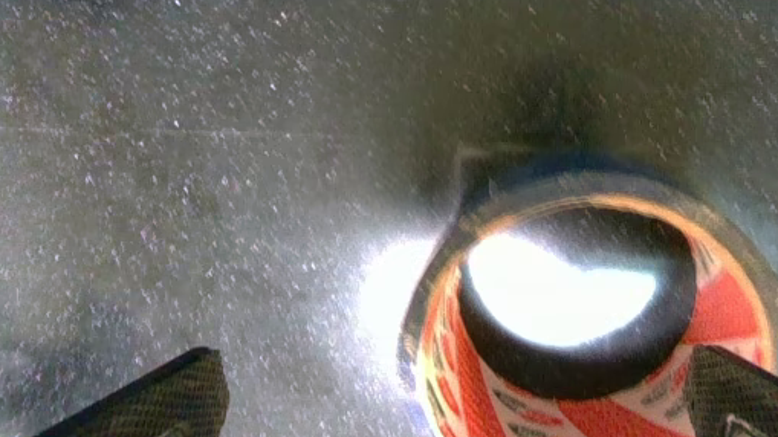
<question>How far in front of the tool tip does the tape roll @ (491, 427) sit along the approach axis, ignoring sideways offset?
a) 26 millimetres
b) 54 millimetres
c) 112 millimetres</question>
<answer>a</answer>
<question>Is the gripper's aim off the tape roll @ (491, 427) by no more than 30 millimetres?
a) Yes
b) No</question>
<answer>b</answer>
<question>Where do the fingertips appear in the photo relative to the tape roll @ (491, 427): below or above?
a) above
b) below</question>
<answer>a</answer>
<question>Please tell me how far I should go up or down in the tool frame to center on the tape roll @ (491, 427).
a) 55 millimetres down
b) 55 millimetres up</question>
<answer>a</answer>
